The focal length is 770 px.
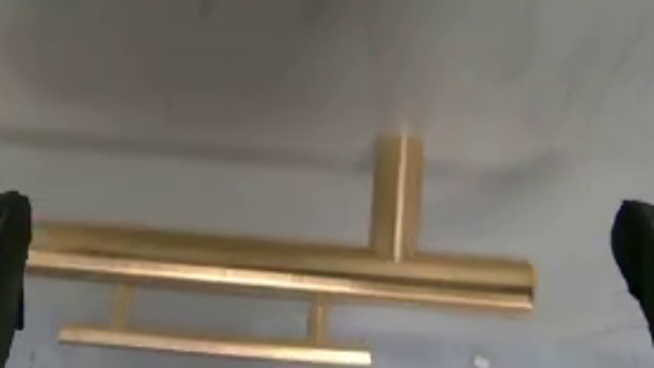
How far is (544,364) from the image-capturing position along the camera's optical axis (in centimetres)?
58.7

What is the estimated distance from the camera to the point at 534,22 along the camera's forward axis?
0.455ft

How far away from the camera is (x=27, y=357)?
0.56 m

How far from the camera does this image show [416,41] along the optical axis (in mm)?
145

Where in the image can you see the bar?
(157, 253)

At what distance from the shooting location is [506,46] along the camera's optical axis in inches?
5.76

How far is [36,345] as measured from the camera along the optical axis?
56.6 cm

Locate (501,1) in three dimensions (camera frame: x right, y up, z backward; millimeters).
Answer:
(29, 30, -133)

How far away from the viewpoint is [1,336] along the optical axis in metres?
0.10

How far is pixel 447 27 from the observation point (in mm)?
140
